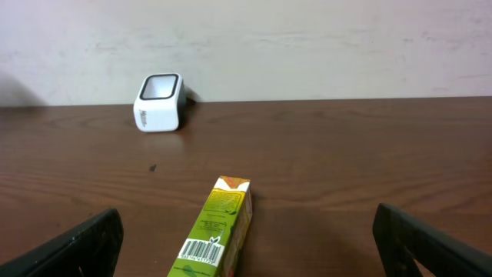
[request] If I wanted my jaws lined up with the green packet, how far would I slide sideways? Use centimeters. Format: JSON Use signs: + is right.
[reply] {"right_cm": -2.6}
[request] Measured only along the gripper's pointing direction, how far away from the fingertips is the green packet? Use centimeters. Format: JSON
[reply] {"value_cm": 8.0}
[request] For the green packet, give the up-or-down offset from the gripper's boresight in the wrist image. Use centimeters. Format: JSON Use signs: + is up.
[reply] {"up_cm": -9.8}
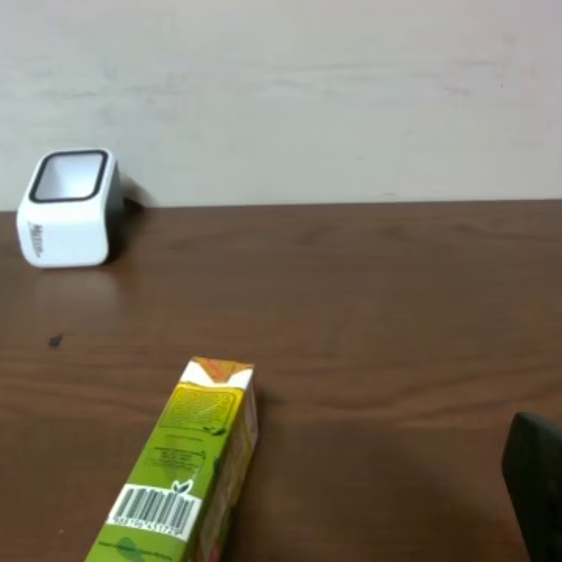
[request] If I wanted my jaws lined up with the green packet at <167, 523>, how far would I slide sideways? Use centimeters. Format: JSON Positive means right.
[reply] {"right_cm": -2.9}
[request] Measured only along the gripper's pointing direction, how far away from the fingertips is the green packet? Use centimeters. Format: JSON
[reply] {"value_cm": 6.9}
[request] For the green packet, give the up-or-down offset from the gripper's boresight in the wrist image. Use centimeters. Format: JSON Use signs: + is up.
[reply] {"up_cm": -9.9}
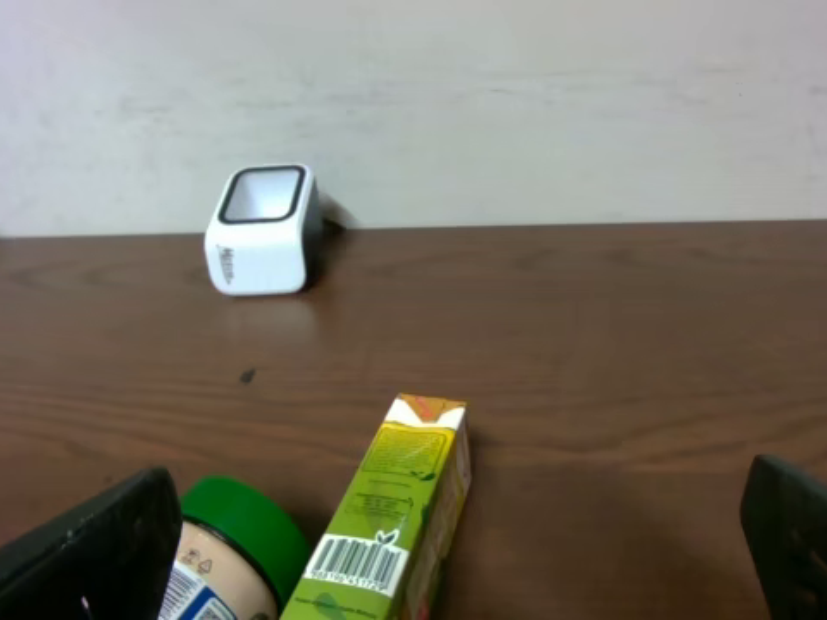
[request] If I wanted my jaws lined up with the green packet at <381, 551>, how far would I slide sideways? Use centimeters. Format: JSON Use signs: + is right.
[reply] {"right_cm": -2.6}
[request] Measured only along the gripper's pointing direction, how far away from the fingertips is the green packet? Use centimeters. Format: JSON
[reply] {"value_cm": 7.9}
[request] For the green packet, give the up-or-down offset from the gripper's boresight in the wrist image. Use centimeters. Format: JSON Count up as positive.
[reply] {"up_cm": -9.8}
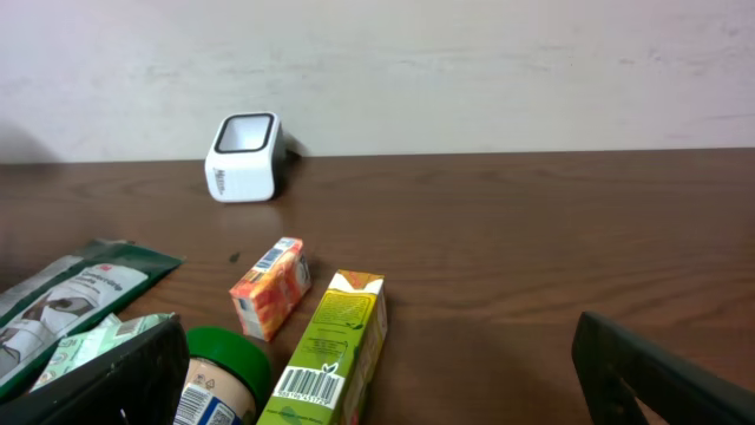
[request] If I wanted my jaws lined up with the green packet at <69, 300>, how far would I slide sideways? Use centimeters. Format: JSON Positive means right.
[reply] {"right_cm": -27.1}
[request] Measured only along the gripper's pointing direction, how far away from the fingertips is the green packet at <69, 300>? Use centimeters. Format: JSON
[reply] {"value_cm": 19.9}
